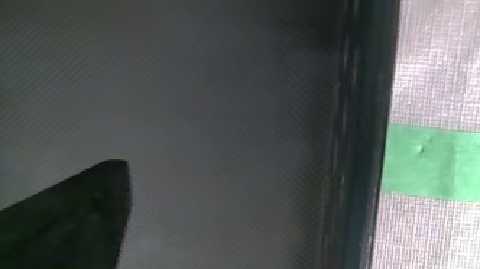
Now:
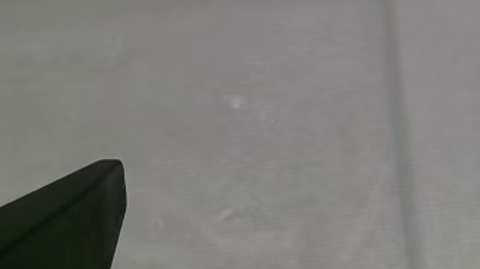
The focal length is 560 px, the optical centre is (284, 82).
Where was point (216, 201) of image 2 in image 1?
out of view
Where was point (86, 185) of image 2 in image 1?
on the gripper
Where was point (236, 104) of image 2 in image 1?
out of view
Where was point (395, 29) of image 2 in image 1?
out of view
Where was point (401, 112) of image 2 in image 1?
out of view
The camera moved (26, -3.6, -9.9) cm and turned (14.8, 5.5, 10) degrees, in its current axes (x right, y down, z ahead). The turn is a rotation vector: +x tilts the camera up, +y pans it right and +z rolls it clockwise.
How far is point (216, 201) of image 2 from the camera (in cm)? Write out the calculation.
Match in image 1: out of view, so can't triangulate
Depth ≈ 24.5 cm
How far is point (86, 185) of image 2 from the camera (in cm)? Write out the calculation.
Match in image 1: it moves with the camera, so can't triangulate
Depth ≈ 9.0 cm
